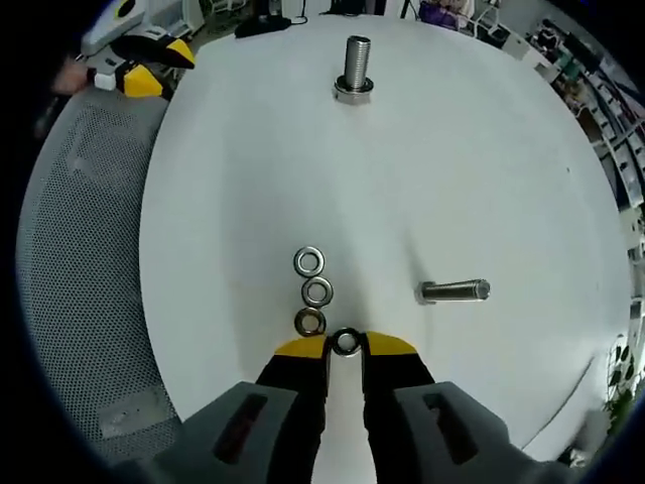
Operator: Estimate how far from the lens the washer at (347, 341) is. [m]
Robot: 0.124 metres
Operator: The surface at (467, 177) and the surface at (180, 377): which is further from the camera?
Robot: The surface at (467, 177)
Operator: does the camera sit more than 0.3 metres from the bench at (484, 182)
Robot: Nope
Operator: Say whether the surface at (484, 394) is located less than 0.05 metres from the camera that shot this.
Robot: Nope
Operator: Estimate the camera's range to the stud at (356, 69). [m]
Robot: 0.139 metres
